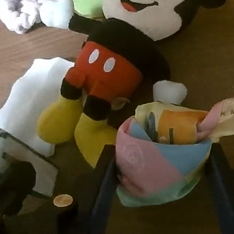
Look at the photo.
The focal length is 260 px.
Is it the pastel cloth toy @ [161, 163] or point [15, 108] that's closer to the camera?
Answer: The pastel cloth toy @ [161, 163]
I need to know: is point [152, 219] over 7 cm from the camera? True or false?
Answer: True
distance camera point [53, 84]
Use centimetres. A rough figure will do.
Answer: ~20 cm
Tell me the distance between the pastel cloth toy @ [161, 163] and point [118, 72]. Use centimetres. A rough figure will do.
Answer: ~7 cm
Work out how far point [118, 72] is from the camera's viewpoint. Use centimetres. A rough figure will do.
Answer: ~15 cm
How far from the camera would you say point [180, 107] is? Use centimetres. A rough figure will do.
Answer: ~12 cm
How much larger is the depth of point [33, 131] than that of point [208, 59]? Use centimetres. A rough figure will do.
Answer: ~3 cm
